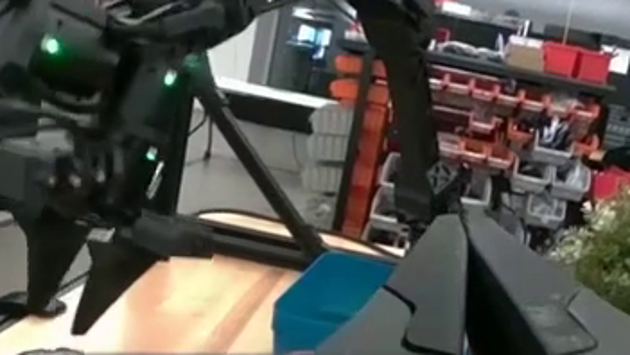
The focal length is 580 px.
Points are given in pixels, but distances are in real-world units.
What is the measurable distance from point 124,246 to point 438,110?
6.448 feet

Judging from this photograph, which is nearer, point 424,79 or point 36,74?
point 36,74

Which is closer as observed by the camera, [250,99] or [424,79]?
[424,79]

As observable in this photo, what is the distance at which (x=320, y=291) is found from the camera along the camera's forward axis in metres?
0.652

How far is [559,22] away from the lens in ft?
13.790

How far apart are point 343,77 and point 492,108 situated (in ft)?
2.606

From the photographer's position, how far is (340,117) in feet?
8.788

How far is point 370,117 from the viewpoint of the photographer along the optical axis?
2.446m

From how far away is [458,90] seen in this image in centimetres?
218.7

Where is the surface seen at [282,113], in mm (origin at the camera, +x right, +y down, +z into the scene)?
(-207, -446, 4076)

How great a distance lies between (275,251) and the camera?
79.0 centimetres

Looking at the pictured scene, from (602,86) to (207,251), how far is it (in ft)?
6.678

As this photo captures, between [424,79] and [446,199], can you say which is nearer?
[424,79]

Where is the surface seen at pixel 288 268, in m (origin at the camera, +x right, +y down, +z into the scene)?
(-0.031, 0.117, 0.780)

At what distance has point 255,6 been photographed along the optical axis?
0.484 metres

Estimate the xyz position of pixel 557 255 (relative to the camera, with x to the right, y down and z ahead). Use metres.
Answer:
(0.251, 0.081, 0.575)

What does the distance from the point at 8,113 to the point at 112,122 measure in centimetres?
6.1

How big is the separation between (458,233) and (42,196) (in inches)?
13.82

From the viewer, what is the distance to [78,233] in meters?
0.469

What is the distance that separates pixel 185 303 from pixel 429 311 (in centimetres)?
60.9

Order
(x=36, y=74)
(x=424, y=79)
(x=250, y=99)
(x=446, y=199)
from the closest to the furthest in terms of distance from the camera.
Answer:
(x=36, y=74), (x=424, y=79), (x=446, y=199), (x=250, y=99)

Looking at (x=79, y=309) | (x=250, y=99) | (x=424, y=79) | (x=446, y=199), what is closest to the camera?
(x=79, y=309)

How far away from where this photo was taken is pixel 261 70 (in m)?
4.254
